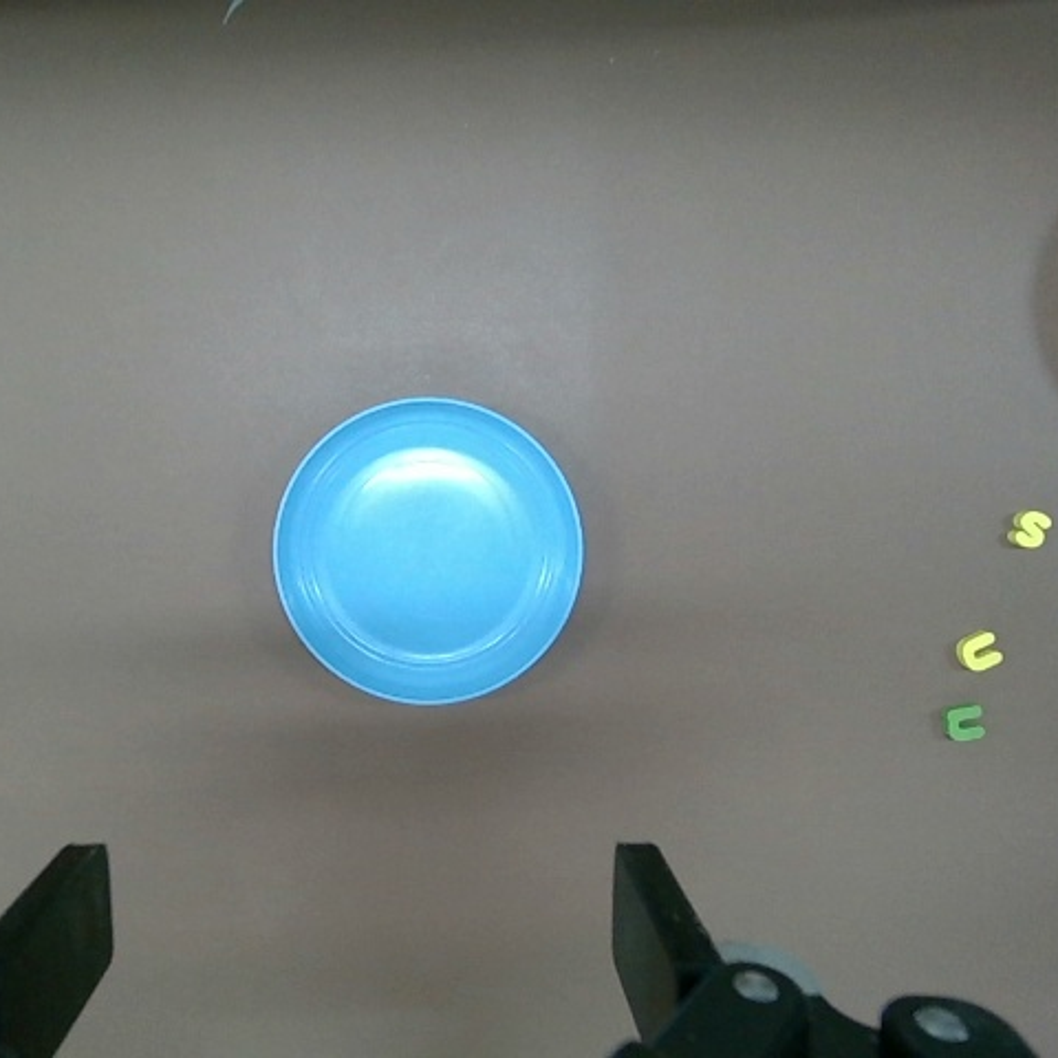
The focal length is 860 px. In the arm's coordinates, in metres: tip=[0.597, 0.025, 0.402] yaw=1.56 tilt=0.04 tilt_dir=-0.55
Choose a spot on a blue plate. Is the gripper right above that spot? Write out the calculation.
Blue plate: at (428, 554)
Where the gripper would land: (416, 559)
Error right in the image ≈ 0.008 m
Error up in the image ≈ 0.003 m
Image right, in the arm's axes = (cos(yaw), sin(yaw)) = (cos(1.56), sin(1.56)) = (0.011, 1.000)
Image up, in the arm's axes = (-sin(yaw), cos(yaw)) = (-1.000, 0.011)
Move = error right × image right + error up × image up = 0.008 × (0.011, 1.000) + 0.003 × (-1.000, 0.011) = (-0.003, 0.008) m
New position = tip + move = (0.597, 0.025) + (-0.003, 0.008) = (0.594, 0.033) m
Distance to move = √((-0.003)² + 0.008²) = 0.009 m
Lined up (within 0.02 m)? 0.009 < 0.02, so yes
